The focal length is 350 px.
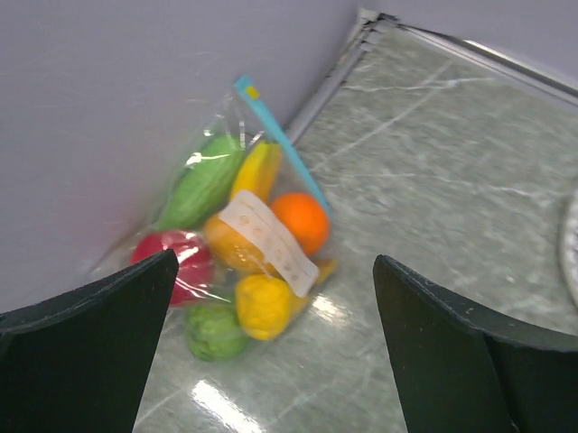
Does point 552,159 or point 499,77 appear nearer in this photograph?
point 552,159

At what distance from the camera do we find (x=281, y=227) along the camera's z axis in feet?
1.13

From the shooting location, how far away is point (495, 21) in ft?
1.63

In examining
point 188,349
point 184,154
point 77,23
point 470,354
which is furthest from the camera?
point 188,349

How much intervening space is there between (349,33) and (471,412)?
625 millimetres

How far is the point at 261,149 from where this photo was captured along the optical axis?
1.225 ft

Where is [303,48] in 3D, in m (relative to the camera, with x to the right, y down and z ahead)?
(0.022, -0.230, 0.474)

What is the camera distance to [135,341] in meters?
0.11

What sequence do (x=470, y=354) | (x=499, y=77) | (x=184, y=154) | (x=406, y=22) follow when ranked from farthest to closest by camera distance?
(x=406, y=22) > (x=499, y=77) > (x=184, y=154) > (x=470, y=354)

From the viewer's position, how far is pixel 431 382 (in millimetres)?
90

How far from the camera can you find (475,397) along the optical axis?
0.07 metres

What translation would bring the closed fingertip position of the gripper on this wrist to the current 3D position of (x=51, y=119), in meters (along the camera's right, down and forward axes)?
(-0.140, -0.079, 0.067)

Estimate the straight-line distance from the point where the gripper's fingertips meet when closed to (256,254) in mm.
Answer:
181

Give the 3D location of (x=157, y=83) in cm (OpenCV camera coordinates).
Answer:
(-10.3, -10.7, 27.7)

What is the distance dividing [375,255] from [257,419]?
0.24 metres

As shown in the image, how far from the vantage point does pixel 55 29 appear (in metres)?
0.19

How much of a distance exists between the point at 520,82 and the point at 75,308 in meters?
0.64

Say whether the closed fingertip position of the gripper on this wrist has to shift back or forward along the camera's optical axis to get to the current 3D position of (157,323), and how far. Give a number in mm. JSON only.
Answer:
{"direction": "back", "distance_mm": 18}

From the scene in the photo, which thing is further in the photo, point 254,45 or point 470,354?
point 254,45

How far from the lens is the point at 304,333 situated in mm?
420

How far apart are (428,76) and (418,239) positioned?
26.3 centimetres

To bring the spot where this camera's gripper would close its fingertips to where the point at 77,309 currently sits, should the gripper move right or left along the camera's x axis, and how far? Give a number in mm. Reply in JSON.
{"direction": "left", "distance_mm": 45}

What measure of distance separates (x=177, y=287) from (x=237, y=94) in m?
0.21

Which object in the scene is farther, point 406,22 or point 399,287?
point 406,22

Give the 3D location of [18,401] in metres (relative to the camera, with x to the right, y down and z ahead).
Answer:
(-0.051, 0.035, 0.067)

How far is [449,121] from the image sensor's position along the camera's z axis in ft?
1.67

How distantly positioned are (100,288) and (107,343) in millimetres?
15
